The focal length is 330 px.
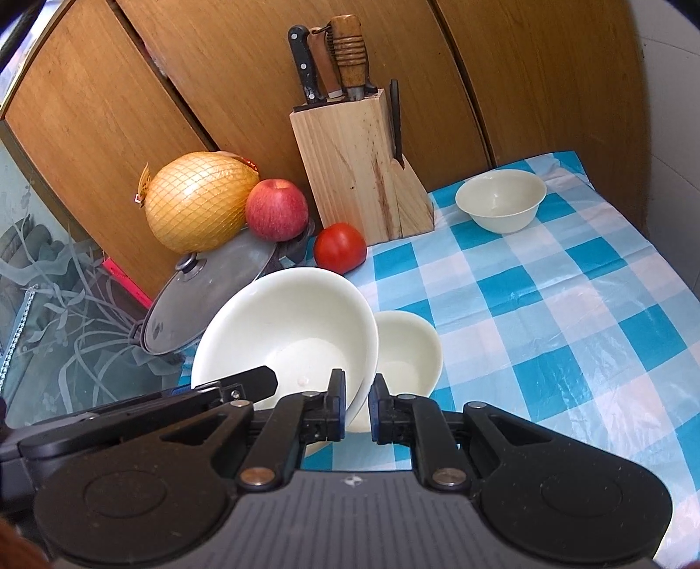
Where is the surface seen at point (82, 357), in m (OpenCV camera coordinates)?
(-0.648, 0.128, 0.574)

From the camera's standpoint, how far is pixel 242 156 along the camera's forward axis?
0.438 m

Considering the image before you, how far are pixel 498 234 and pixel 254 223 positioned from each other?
0.982 feet

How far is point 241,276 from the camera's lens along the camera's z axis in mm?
378

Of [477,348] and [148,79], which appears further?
[148,79]

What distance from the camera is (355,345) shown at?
0.166 m

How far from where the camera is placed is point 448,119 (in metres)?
0.409

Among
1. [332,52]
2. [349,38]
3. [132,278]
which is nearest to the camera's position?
[349,38]

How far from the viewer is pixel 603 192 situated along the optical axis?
1.517 ft

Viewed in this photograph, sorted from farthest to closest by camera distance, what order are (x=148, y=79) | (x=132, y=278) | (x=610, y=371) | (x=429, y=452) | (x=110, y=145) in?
(x=132, y=278)
(x=110, y=145)
(x=148, y=79)
(x=610, y=371)
(x=429, y=452)

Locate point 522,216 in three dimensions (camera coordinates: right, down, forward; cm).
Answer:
(18.6, -9.6, 31.6)

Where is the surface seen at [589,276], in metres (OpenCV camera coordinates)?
(0.237, -0.028, 0.264)

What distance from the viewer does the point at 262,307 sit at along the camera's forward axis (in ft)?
0.623

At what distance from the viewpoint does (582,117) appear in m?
0.370

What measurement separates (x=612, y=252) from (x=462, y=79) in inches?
12.16

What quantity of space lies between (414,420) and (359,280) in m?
0.340

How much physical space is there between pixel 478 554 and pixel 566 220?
40.3 cm

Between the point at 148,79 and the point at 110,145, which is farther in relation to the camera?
the point at 110,145

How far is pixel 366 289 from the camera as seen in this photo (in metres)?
0.401

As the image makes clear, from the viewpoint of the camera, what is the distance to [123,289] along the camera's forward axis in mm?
738

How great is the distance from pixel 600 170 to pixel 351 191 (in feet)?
1.531

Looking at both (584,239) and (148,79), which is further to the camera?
(148,79)

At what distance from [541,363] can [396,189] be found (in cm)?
26.8
